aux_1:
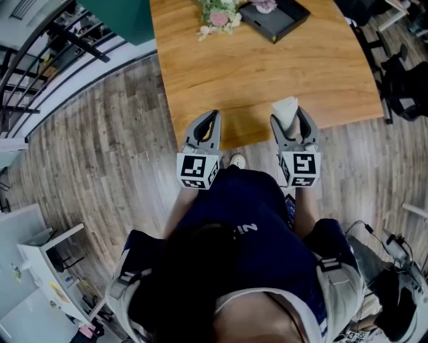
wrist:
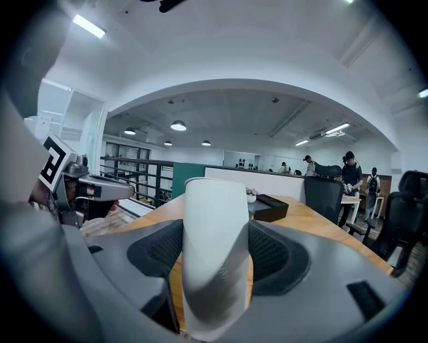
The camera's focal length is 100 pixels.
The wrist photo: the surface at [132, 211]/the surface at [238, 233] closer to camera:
The surface at [238, 233].
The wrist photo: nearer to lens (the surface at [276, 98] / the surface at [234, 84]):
The surface at [234, 84].
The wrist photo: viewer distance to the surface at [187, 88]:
4.1 feet.
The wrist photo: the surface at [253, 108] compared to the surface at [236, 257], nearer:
The surface at [236, 257].
